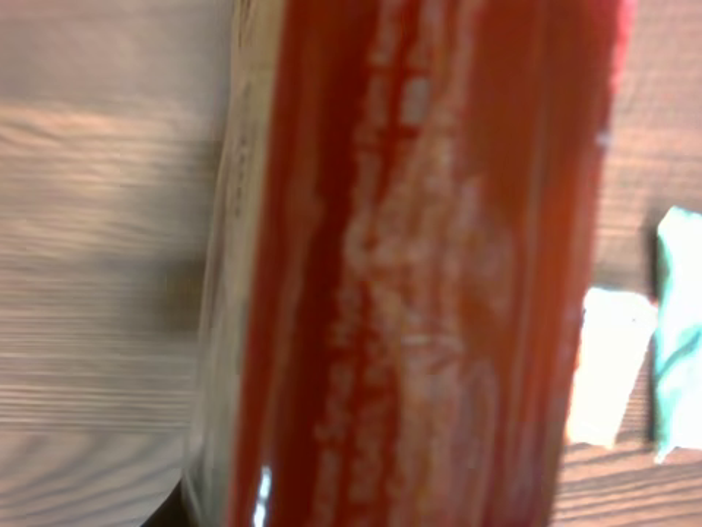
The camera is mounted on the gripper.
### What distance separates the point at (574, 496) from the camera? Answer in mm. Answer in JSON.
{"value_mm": 279}

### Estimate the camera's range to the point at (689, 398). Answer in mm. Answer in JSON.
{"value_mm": 284}

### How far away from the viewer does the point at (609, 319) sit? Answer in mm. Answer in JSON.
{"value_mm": 238}

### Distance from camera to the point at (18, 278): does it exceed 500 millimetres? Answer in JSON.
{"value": false}

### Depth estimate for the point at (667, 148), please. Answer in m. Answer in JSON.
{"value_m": 0.265}

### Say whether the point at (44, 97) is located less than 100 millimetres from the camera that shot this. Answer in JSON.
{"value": false}

